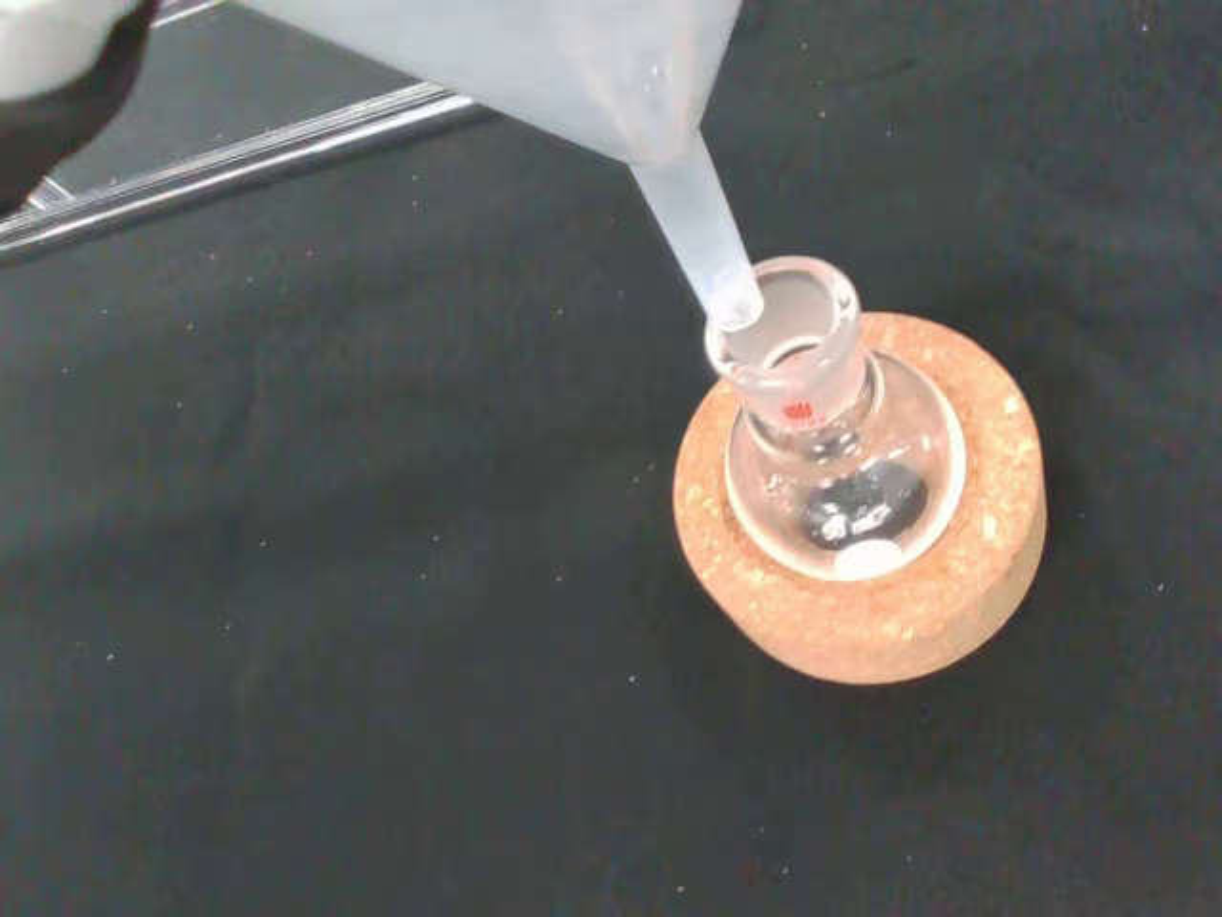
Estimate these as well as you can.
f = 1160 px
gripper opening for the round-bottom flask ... 1.8 inches
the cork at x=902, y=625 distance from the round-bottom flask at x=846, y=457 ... 1.4 inches
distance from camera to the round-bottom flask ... 8.9 inches
